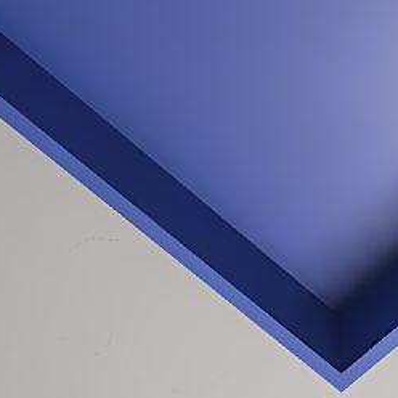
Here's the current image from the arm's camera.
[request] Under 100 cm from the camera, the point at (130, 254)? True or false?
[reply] true
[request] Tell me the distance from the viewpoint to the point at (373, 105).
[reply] approx. 43.3 cm
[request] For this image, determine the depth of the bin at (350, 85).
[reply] approx. 43.0 cm
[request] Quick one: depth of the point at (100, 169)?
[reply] approx. 41.7 cm
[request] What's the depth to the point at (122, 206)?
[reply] approx. 41.6 cm
